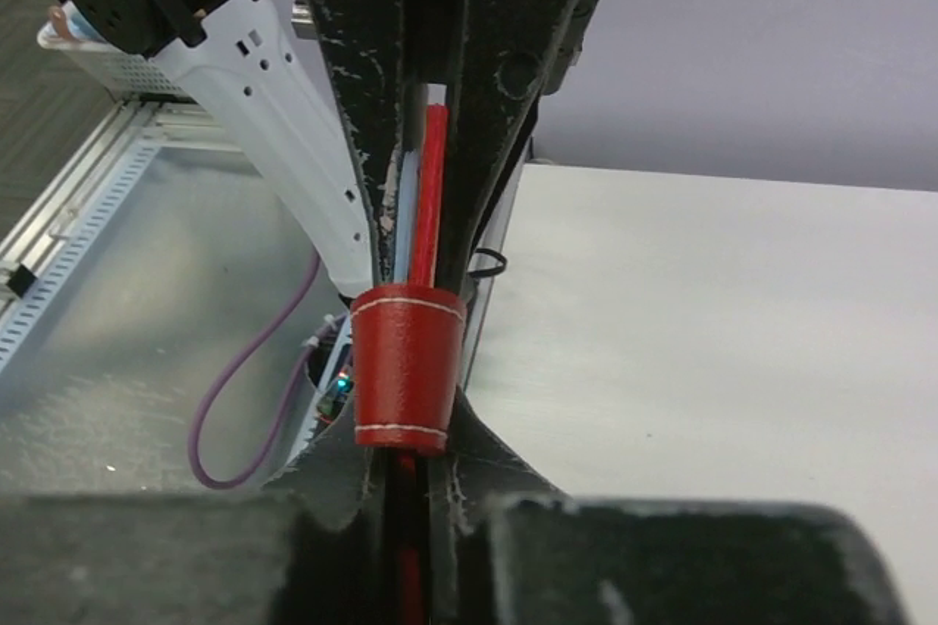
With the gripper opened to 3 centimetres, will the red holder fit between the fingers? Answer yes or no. Yes
